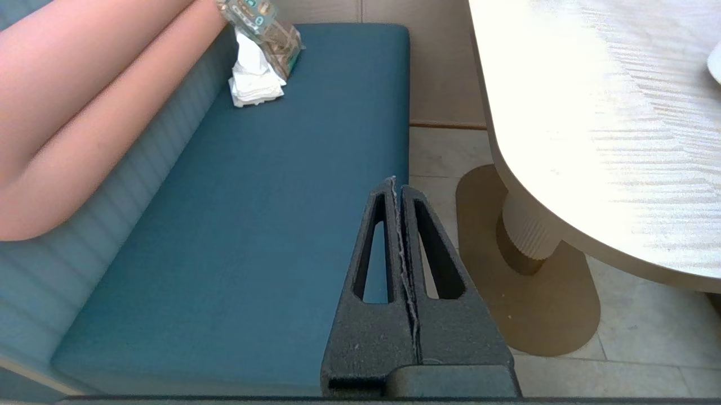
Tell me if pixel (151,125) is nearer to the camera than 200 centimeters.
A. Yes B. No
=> A. Yes
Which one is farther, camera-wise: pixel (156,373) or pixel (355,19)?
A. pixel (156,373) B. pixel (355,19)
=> B. pixel (355,19)
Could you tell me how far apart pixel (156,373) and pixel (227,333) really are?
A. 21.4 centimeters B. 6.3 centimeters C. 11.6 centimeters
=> C. 11.6 centimeters
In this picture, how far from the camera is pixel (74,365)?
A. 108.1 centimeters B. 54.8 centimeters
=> B. 54.8 centimeters
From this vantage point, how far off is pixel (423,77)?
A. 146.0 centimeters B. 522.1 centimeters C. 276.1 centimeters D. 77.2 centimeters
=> A. 146.0 centimeters
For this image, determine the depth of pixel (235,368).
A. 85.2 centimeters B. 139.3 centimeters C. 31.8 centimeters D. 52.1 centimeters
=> D. 52.1 centimeters
